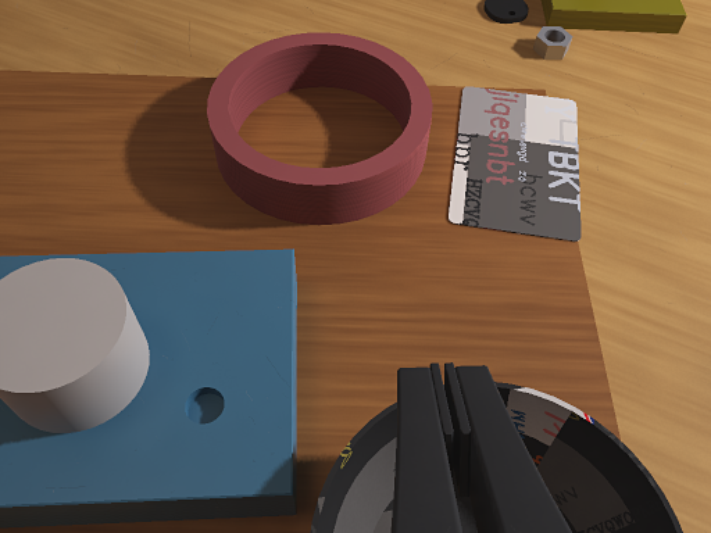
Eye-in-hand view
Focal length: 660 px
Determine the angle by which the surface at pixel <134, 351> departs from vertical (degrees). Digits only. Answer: 0
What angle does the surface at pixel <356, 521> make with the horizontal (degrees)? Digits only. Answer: 58
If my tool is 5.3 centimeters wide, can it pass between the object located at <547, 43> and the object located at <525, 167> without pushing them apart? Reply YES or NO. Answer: NO
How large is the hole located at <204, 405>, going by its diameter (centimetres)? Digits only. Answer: 1.2
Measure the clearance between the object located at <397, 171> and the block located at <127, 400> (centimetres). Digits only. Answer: 2.8
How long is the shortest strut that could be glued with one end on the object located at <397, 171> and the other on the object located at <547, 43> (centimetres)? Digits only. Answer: 8.3
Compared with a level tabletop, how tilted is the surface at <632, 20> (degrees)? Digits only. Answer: 89
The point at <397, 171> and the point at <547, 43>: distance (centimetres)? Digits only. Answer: 13.0
